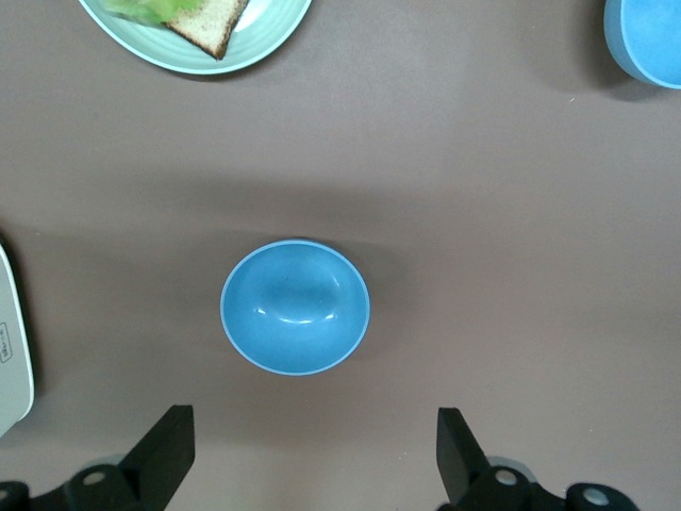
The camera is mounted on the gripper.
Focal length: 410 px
Q1. For grasp planning: is the width of the blue bowl at [294, 303] more than 30 cm? True or false?
A1. false

Q2. Could you work out how the green plate at [268, 21] must move to reach the blue bowl at [294, 303], in terms of the camera's left/right, up/down and forward/back?
A2. right by 1.1 cm, down by 23.9 cm and forward by 8.4 cm

